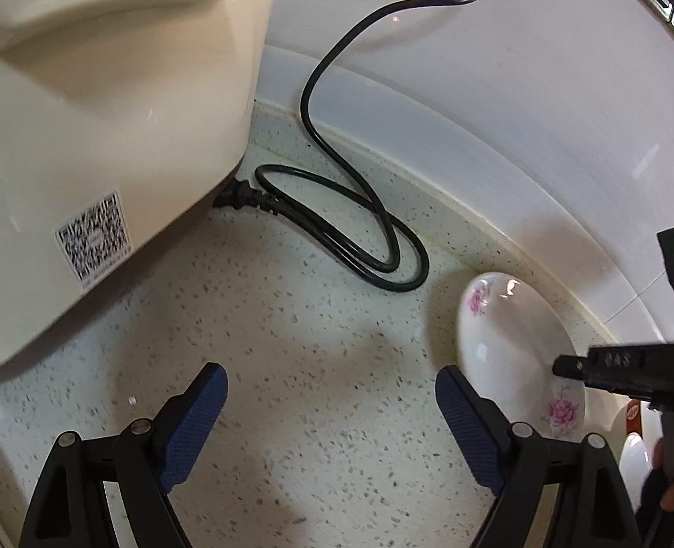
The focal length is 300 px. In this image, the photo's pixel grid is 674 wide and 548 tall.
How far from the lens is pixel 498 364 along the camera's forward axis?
0.580 ft

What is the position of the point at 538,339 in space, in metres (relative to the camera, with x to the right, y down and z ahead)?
(0.167, 0.052, 0.198)

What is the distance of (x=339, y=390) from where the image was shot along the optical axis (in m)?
0.13

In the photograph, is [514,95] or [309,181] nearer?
[514,95]

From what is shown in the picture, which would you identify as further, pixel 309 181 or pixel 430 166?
pixel 309 181

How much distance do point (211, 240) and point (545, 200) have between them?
235 mm

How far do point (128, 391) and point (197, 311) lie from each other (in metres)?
0.05

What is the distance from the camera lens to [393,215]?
234 millimetres

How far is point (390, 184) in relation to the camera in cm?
22.0

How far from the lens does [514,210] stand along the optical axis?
19.5 centimetres

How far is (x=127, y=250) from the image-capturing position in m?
0.09

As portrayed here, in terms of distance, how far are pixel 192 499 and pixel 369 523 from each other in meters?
0.08

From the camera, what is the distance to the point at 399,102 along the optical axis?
0.606 feet

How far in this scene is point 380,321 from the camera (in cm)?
16.7

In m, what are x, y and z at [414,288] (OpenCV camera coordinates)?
(0.050, 0.009, 0.188)

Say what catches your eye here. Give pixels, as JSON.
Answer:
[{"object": "cream appliance", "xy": [72, 148]}]

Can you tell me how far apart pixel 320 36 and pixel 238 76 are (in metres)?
0.12

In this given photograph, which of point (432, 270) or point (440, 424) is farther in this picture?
point (432, 270)
